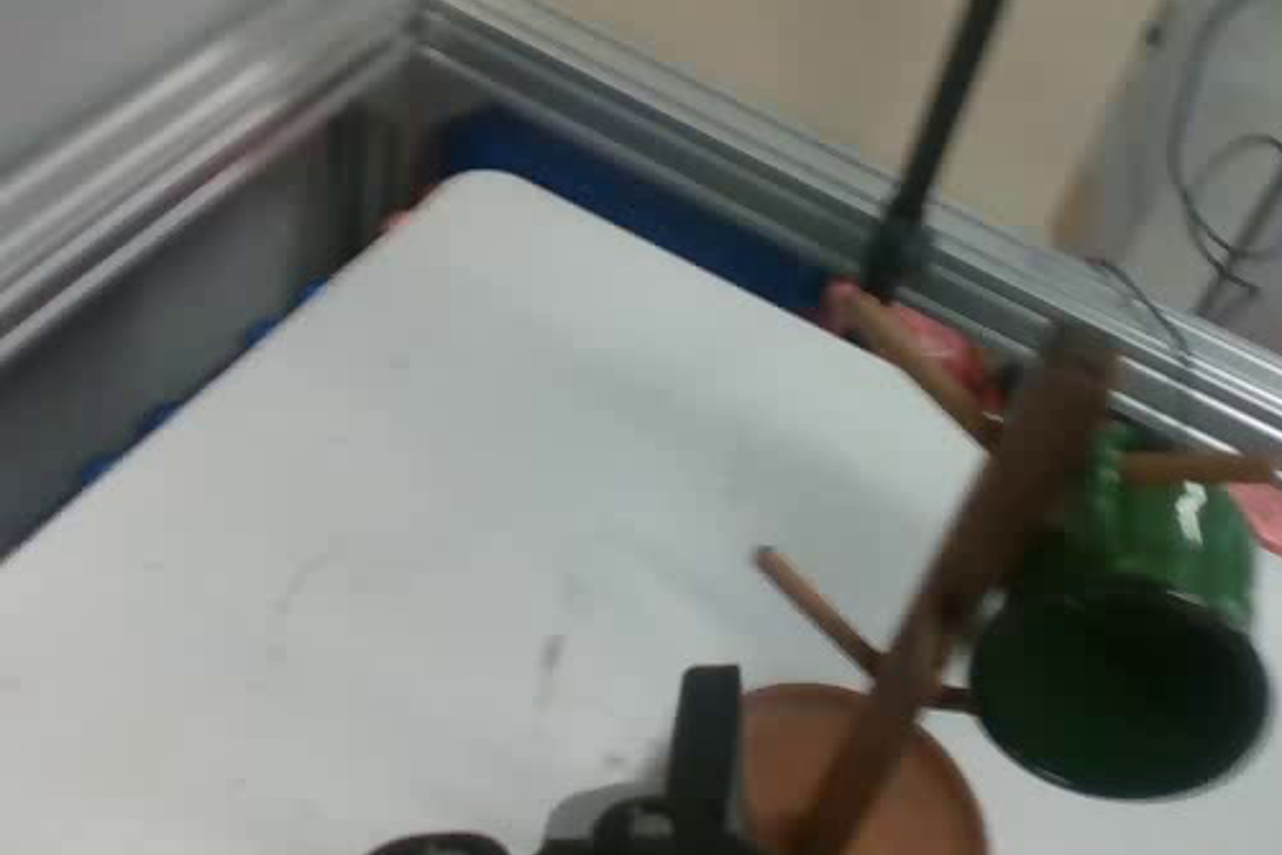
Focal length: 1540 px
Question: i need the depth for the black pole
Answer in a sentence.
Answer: Its depth is about 0.876 m.

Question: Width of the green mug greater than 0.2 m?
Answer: No.

